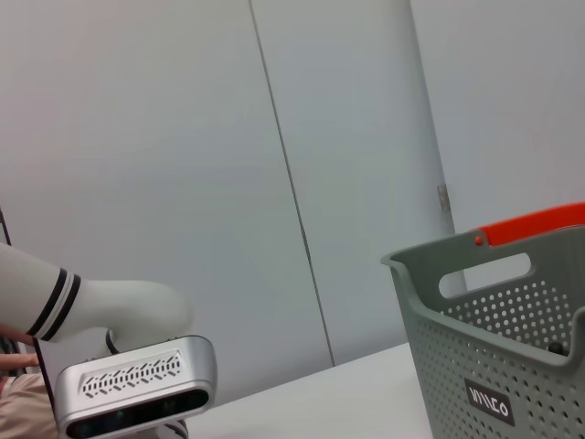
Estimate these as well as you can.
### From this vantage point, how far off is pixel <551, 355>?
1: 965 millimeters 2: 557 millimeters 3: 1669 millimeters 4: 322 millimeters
4

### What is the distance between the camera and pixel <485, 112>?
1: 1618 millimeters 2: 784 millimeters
2

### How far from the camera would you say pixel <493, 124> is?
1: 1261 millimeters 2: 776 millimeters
2

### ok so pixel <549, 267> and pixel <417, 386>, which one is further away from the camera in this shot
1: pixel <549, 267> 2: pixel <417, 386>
2

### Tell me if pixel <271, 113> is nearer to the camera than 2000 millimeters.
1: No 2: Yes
2

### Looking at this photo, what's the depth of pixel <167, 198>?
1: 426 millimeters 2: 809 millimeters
2

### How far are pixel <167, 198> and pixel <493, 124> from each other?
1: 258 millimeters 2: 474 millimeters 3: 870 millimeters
2

